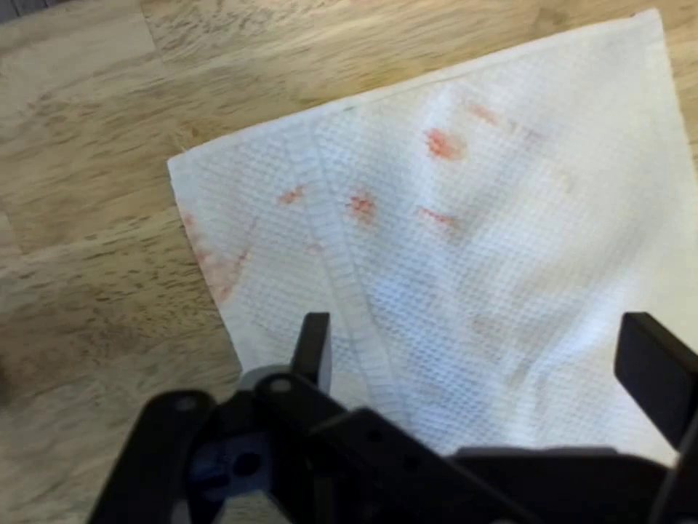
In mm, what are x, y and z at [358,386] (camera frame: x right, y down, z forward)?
(5, 67, 287)

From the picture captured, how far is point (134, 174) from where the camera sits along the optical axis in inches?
10.96

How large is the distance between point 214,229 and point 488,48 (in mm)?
173

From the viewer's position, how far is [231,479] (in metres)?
0.12

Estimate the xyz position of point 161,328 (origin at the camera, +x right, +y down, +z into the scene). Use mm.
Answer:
(-98, 35, 285)

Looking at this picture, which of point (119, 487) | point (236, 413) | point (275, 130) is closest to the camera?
point (119, 487)

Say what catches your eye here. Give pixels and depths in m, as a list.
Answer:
- stained paper towel (459,240): 0.284 m

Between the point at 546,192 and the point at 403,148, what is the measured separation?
0.08 metres

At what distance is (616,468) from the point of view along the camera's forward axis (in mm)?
90

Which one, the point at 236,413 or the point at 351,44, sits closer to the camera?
the point at 236,413

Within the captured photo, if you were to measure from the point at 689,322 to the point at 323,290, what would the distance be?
8.36 inches

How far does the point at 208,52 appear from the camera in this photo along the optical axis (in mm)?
274

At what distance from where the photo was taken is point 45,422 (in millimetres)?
286

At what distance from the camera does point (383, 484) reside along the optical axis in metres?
0.08

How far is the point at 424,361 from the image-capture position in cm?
28.8

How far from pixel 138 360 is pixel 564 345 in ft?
0.76

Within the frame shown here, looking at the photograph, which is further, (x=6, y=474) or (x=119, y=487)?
(x=6, y=474)

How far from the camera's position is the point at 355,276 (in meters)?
0.28
